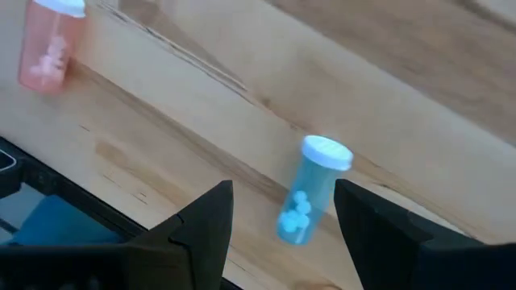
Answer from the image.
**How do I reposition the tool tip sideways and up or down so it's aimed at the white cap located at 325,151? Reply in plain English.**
0.022 m to the right and 0.004 m up.

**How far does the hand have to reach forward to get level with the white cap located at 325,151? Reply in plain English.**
Around 0.032 m to go.

